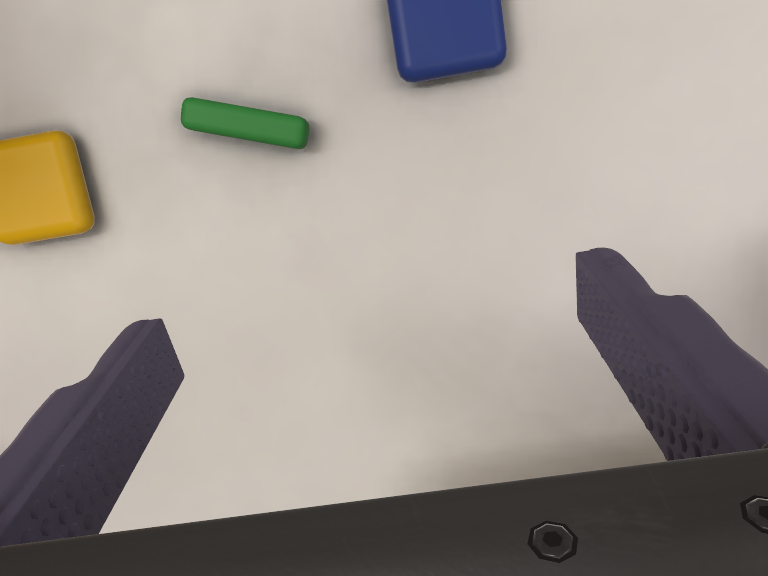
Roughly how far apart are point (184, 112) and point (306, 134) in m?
0.054

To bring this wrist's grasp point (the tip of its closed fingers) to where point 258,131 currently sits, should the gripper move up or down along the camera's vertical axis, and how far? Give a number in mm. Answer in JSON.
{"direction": "up", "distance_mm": 76}

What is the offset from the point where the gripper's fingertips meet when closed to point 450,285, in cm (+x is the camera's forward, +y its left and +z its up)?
(11.7, -3.6, 0.9)

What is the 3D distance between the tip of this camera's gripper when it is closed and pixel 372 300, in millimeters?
120

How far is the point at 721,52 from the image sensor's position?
244 millimetres

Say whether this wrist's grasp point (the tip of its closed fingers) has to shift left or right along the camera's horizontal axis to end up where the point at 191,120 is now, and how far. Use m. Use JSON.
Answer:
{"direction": "left", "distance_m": 0.080}

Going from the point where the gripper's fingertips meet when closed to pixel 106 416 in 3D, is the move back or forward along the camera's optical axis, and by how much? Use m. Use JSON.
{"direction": "back", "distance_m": 0.033}

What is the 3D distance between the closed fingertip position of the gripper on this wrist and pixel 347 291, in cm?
12.1

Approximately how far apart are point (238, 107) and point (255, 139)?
1.5 centimetres

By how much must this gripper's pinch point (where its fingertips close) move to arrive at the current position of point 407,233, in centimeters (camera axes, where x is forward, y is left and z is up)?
(11.3, -1.5, 3.4)

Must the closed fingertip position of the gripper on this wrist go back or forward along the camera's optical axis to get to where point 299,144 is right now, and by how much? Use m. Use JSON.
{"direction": "forward", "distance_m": 0.094}

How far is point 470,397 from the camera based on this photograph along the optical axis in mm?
279

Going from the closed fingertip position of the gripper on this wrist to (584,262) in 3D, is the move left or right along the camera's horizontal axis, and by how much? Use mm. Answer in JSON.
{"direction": "right", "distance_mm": 53}

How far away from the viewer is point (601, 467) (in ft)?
0.929

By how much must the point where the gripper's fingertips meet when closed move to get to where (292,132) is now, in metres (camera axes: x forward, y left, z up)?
(0.092, 0.036, 0.076)

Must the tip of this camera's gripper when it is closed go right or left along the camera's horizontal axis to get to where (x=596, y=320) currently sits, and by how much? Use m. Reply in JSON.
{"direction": "right", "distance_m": 0.054}

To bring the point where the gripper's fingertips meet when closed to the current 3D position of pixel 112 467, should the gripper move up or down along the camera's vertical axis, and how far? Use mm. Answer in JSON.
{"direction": "down", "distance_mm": 30}

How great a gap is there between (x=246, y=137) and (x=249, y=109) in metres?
0.012

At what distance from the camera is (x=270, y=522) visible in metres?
0.064

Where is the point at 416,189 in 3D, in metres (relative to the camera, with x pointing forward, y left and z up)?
(0.261, -0.015, 0.046)
